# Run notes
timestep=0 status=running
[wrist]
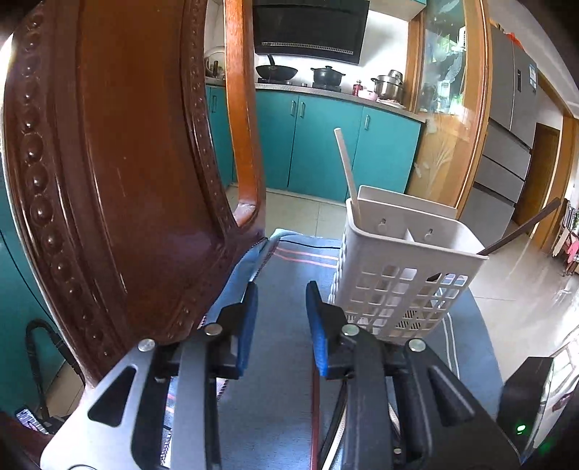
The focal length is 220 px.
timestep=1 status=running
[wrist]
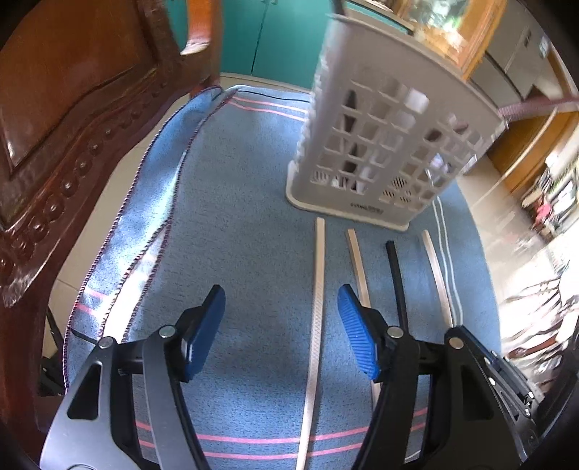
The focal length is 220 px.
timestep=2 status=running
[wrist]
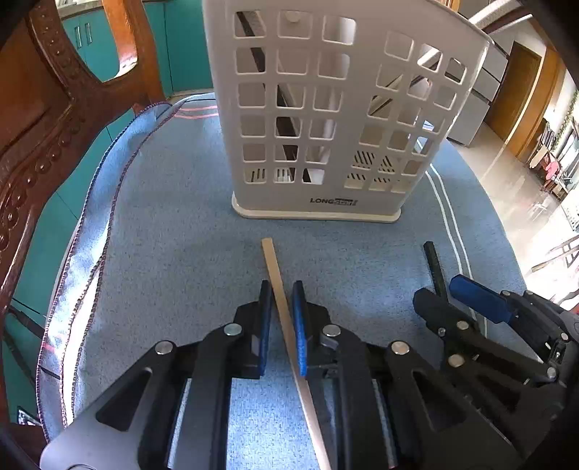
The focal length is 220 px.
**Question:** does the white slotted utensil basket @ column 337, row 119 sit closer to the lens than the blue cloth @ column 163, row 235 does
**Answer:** Yes.

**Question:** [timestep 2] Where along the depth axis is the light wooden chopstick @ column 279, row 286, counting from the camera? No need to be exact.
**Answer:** Around 13 cm.

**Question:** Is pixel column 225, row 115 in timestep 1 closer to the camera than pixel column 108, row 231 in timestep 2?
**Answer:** No.

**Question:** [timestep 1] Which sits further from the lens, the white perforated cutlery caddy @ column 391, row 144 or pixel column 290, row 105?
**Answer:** Pixel column 290, row 105.

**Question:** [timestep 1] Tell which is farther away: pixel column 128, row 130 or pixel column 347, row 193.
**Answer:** Pixel column 347, row 193.

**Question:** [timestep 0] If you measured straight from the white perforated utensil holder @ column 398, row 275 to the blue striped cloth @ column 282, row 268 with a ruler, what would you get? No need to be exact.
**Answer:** Around 19 cm.

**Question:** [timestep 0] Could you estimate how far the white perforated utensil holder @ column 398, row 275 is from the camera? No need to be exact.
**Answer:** Around 18 cm.

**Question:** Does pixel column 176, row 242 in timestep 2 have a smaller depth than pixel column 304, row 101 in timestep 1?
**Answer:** Yes.

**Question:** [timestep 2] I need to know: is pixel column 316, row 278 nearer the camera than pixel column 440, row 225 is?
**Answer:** Yes.

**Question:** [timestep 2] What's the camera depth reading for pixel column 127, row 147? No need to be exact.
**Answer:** Around 17 cm.

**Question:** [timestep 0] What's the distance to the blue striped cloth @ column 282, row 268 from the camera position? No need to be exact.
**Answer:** Around 34 cm.

